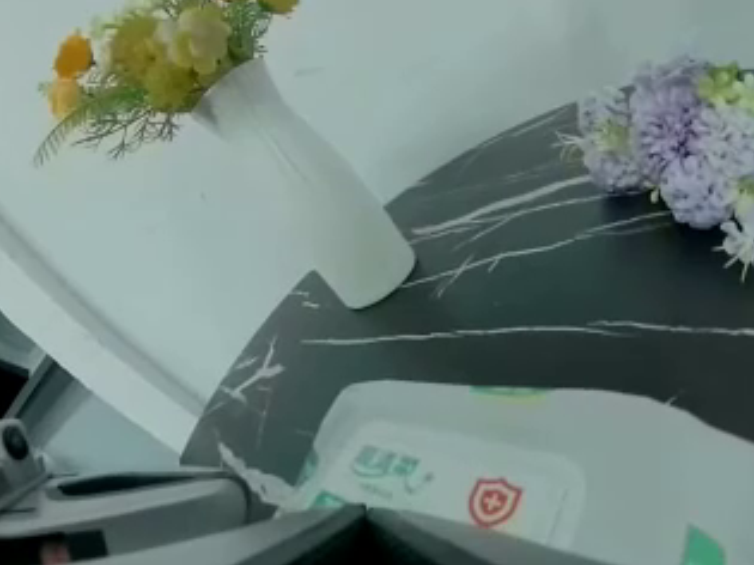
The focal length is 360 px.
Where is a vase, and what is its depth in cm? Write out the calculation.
Location: (309, 190)
Edge pixels: (270, 214), (341, 157)
Size in the image = sqrt((341 - 270)^2 + (214 - 157)^2) = 91 px
Physical size ≈ 8.1 cm
Distance from the camera = focal length * physical size / size in the image = 360 * 8.1 / 91 = 32.0 cm
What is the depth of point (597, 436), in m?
0.10
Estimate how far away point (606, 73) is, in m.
0.44
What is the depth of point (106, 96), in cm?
21.2
